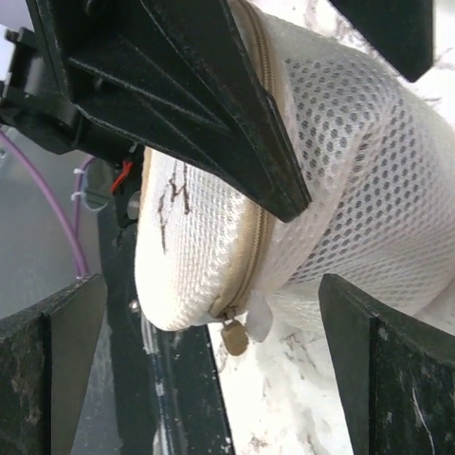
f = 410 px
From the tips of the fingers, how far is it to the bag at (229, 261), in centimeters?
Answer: 1.1 cm
